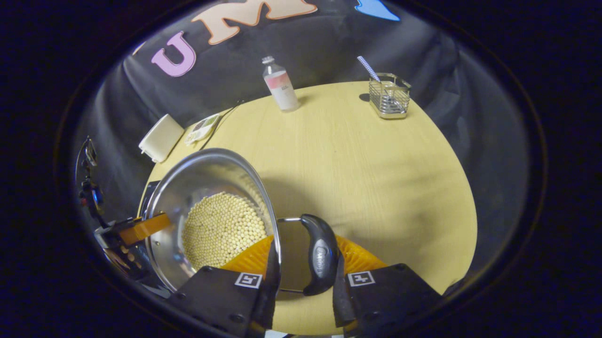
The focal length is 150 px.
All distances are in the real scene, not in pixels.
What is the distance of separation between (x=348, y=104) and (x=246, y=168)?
13.66 inches

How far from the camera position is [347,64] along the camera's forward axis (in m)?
0.37

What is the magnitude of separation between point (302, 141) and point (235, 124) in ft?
0.90

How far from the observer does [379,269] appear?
6.2 cm

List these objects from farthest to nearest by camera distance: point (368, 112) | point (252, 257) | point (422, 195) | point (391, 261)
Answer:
point (368, 112)
point (422, 195)
point (391, 261)
point (252, 257)

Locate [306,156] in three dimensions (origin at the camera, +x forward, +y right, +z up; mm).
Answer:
(294, 10, 39)

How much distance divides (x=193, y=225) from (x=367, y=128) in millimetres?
405

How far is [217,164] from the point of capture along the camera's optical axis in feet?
0.58

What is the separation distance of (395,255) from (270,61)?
1.662 feet

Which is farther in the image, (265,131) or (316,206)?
(265,131)

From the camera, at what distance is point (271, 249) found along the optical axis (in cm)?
10.4

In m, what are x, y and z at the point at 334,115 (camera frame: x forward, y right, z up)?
(0.342, 0.082, 0.163)

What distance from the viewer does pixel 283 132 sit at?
354 millimetres

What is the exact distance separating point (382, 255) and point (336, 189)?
0.461 feet

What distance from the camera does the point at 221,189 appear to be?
207 mm

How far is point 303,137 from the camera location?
1.065 ft

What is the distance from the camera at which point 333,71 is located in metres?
0.40

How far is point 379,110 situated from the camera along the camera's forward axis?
11.22 inches

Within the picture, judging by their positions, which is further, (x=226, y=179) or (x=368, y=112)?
(x=368, y=112)

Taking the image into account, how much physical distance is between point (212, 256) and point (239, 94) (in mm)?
633

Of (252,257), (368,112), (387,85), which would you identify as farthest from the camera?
(368,112)

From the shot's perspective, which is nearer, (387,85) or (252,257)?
(252,257)

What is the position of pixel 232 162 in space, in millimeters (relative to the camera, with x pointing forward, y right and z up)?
(163, -82, 15)
